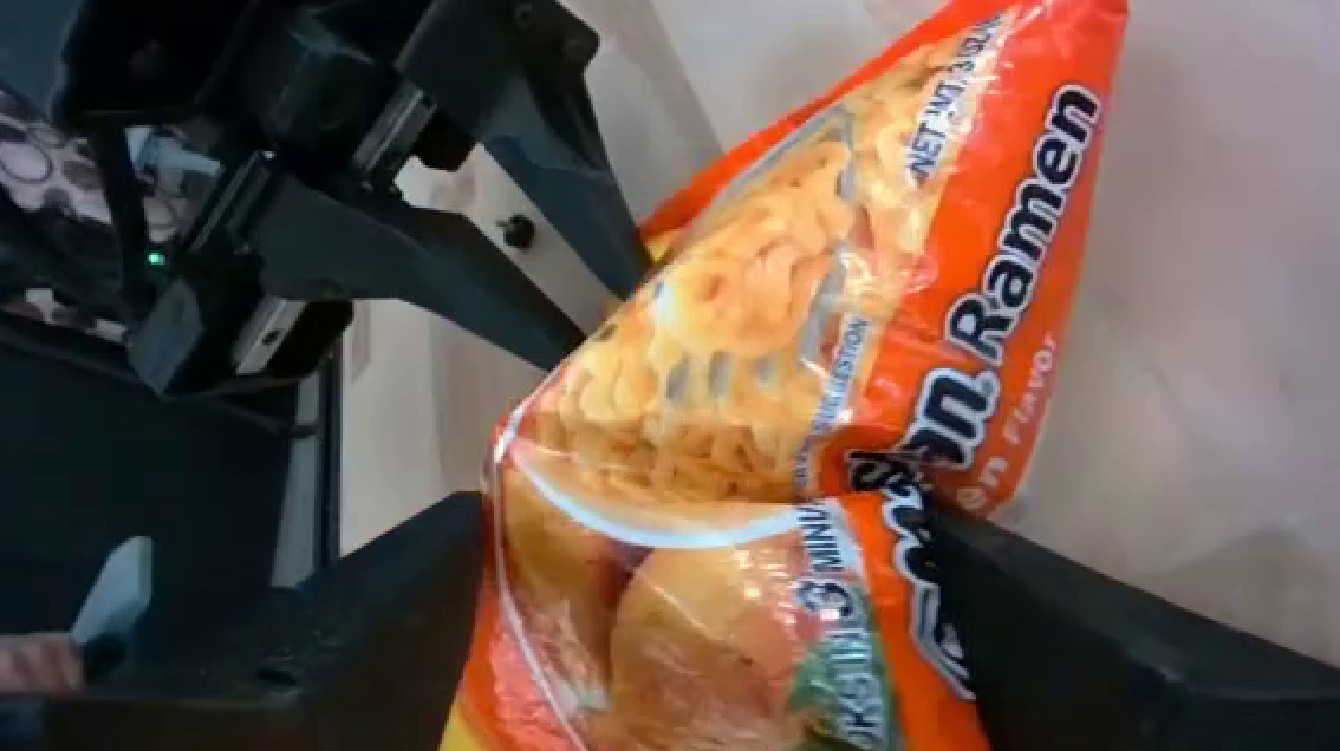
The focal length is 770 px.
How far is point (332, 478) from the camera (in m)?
0.281
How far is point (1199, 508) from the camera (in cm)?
9.5
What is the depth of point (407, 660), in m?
0.079
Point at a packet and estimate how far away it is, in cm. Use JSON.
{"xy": [717, 681], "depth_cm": 9.4}
